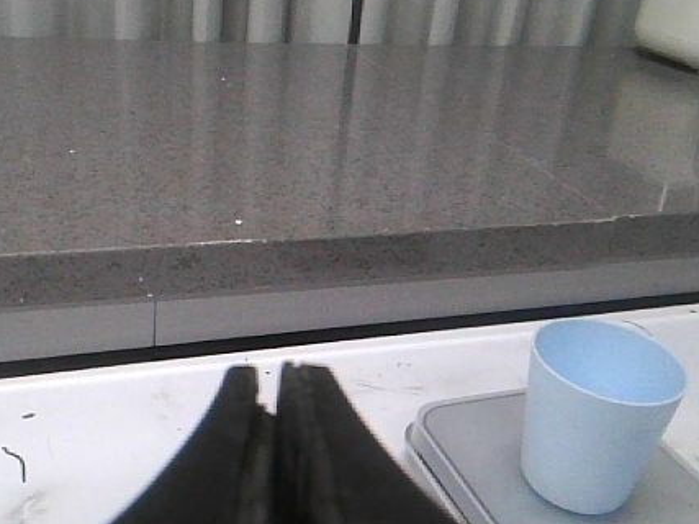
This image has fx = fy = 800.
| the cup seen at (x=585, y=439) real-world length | 10 cm |
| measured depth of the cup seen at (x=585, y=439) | 40 cm |
